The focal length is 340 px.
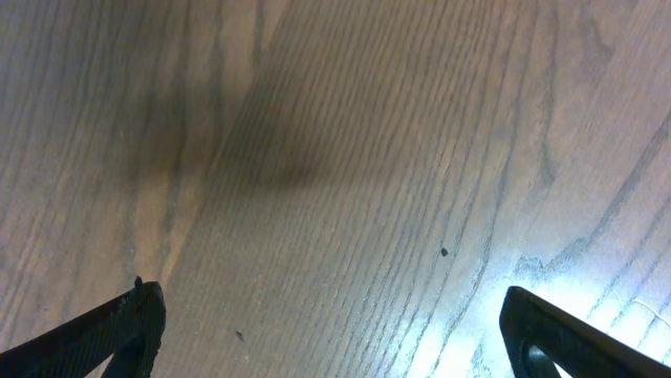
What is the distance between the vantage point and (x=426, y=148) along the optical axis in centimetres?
19.3

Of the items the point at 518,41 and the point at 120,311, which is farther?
the point at 518,41

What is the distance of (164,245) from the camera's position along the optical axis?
0.662ft

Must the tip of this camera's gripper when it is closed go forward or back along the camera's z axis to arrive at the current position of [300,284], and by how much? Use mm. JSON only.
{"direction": "forward", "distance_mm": 103}

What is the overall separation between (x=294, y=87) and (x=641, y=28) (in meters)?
0.194

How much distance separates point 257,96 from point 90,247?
136 millimetres

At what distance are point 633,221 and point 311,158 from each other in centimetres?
18.3

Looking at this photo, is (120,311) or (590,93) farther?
(590,93)

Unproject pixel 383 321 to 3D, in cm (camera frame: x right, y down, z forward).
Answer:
(2.9, 7.7, 19.6)

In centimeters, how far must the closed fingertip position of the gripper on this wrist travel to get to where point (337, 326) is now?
11.2

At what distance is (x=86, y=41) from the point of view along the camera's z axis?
0.202 m

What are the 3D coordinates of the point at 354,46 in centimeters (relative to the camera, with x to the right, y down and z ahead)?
(1.3, -8.0, 19.4)

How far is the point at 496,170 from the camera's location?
191 mm

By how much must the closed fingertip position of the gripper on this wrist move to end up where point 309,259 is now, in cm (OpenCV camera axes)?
(-1.3, 0.7, 10.2)

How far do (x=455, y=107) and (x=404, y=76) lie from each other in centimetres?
3.4

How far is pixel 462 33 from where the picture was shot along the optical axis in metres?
0.190

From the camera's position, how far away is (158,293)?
0.311 feet

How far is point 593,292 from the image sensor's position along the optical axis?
0.620 ft

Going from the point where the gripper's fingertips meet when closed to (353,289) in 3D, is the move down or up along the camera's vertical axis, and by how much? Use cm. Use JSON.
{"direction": "down", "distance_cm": 2.4}

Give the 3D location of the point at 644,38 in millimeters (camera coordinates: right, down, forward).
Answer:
(171, -82, 185)

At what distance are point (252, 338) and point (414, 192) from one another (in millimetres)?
128

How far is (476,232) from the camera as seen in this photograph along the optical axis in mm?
192

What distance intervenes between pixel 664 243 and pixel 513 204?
85 millimetres

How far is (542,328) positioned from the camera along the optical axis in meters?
0.077
